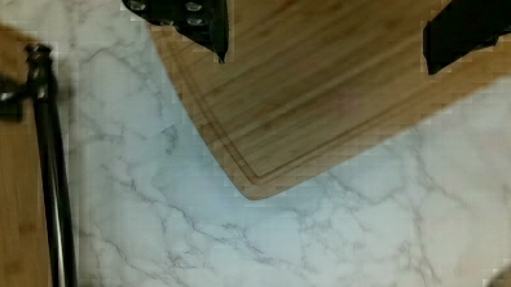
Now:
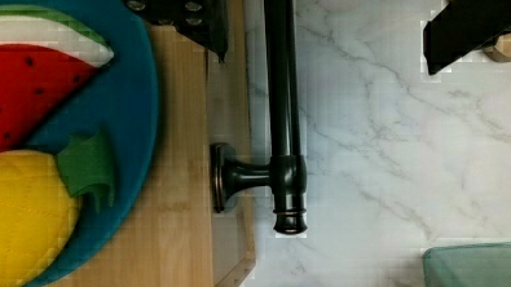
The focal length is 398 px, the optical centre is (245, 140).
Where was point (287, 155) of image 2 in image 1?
out of view
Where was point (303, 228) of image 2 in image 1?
out of view
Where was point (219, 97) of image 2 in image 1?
[16, 261]
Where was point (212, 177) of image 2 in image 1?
out of view
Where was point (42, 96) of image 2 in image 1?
out of view
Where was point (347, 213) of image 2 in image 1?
out of view
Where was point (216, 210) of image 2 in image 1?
out of view
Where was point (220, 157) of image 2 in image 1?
out of view
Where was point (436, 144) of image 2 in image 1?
[217, 268]
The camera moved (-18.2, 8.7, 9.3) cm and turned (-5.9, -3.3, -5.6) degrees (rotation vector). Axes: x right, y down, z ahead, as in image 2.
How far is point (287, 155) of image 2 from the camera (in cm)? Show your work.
In image 1: out of view, so can't triangulate
Depth ≈ 28.6 cm
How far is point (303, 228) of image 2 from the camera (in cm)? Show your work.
In image 1: out of view, so can't triangulate
Depth ≈ 28.9 cm
